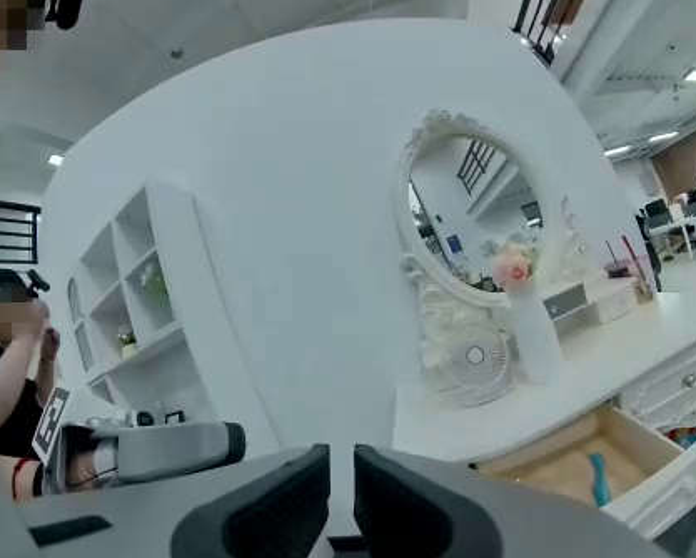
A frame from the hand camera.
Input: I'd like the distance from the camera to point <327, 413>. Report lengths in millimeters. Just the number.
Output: 876
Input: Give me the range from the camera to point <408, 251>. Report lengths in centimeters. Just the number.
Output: 83.1
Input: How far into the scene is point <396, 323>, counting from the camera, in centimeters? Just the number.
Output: 85.1
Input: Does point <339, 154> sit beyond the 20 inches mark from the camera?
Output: Yes.
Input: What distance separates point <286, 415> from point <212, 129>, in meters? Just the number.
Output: 1.371
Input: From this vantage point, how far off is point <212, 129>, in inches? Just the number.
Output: 42.6
